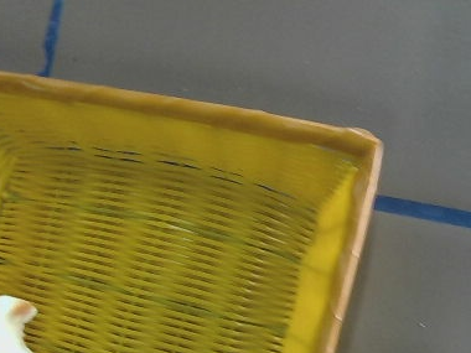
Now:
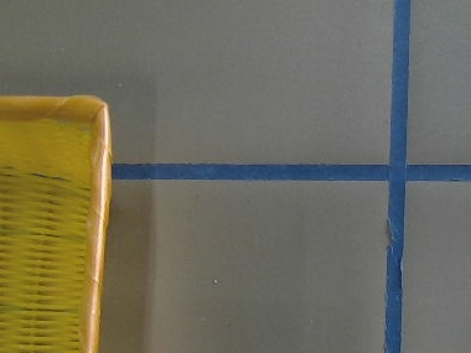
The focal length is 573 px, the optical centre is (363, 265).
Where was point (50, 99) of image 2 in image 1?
[321, 125]
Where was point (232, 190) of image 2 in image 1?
[457, 236]
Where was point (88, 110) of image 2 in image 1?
[360, 145]
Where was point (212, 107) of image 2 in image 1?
[451, 147]
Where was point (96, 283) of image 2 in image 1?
[338, 321]
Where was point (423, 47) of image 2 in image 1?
out of view
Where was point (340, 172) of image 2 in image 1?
out of view
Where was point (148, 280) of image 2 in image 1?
[354, 311]
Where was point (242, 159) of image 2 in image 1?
out of view
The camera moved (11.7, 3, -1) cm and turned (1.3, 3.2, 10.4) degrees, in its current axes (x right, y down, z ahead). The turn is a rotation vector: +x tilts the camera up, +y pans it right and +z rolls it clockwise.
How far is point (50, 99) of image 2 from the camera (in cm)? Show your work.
Same point in image 1: (321, 125)
Lens distortion: small
Corrected for the turn = (321, 125) rotated by (-1.3, -3.2, -10.4) degrees = (266, 151)
Shift in x = 266 − 50 = 216 px
Pixels from centre = 266 − 363 = -97 px
Depth = (focal length × move right − pixels from centre × move ahead) / shift = (573 × 11.7 − (-97) × (-1)) / 216 = (6704.1 − 97) / 216 = 6607.1 / 216 = 30.6 cm
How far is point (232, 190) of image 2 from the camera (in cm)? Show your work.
Same point in image 1: (457, 236)
Lens distortion: small
Corrected for the turn = (457, 236) rotated by (-1.3, -3.2, -10.4) degrees = (419, 236)
Shift in x = 419 − 232 = 187 px
Pixels from centre = 419 − 363 = 56 px
Depth = (focal length × move right − pixels from centre × move ahead) / shift = (573 × 11.7 − 56 × (-1)) / 187 = (6704.1 − (-56)) / 187 = 6760.1 / 187 = 36.2 cm
